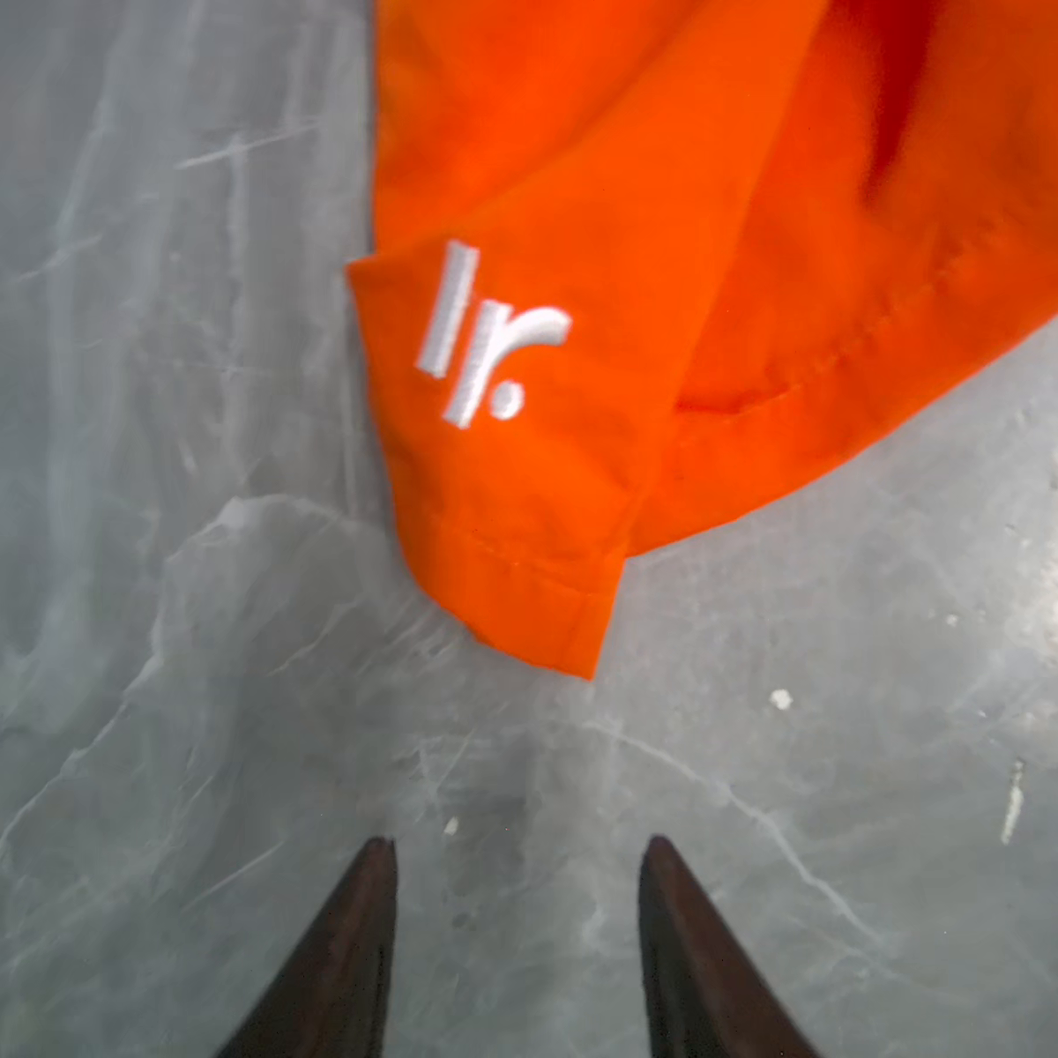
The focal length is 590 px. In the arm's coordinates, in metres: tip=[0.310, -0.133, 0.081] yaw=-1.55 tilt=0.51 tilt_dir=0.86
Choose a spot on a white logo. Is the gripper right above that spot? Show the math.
White logo: pixel (486, 338)
Spot straight below the gripper: (613, 704)
Error right in the image ~ -0.018 m
Error up in the image ~ 0.084 m
Image right, in the arm's axes = (cos(yaw), sin(yaw)) = (cos(-1.55), sin(-1.55)) = (0.021, -1.000)
Image up, in the arm's axes = (-sin(yaw), cos(yaw)) = (1.000, 0.021)
Move = error right * image right + error up * image up = -0.018 * (0.021, -1.000) + 0.084 * (1.000, 0.021) = (0.084, 0.020) m
New position = tip + move = (0.310, -0.133) + (0.084, 0.020) = (0.394, -0.113) m
Distance to move = sqrt(0.084**2 + 0.020**2) = 0.086 m
Lined up (within 0.02 m)? 0.086 >= 0.02, so no
